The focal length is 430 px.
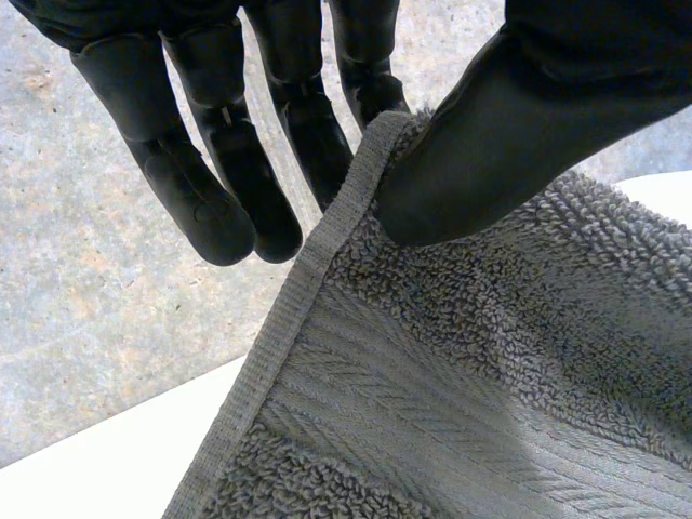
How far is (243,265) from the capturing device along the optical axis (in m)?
0.59

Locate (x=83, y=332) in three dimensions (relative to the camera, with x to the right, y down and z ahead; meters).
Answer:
(-0.328, 0.087, 0.525)

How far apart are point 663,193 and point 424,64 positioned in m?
0.42

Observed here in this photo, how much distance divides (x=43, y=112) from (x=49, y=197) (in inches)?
3.85

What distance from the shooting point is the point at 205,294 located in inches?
22.60

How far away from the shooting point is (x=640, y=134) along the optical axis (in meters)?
0.84

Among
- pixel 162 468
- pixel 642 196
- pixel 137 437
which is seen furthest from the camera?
pixel 642 196

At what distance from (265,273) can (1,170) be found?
1.075ft

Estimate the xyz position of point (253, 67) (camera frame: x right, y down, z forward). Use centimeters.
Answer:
(-12.7, -26.5, 57.3)

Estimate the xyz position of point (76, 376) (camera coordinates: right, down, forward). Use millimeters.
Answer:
(-339, 142, 526)

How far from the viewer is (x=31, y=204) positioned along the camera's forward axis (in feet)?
1.62

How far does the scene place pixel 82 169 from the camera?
0.51 m

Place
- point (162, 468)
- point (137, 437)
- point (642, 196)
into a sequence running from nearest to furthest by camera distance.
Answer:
point (162, 468), point (137, 437), point (642, 196)

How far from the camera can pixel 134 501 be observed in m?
0.38

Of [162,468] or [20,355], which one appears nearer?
[162,468]

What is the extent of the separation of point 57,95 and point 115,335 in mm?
297

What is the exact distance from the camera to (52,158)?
1.636ft

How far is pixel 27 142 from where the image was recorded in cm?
48.9

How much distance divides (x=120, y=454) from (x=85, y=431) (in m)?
0.11

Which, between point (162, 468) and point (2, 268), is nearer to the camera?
point (162, 468)

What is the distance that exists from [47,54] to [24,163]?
0.425ft

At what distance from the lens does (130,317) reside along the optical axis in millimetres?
543

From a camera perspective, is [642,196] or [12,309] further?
[642,196]
